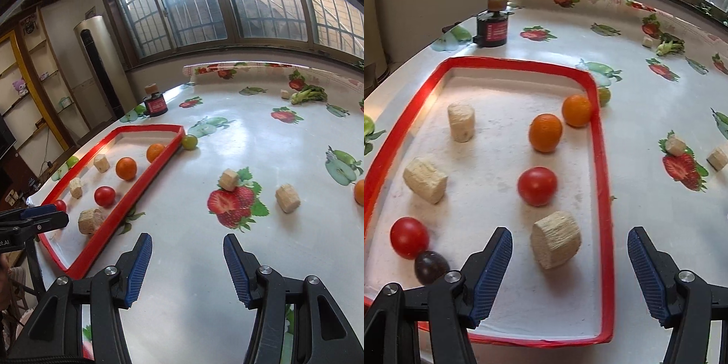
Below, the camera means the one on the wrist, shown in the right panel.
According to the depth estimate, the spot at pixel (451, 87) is 27.0 cm from the camera.
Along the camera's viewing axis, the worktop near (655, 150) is 25.4 cm out.
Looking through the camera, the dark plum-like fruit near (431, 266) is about 13.4 cm away.
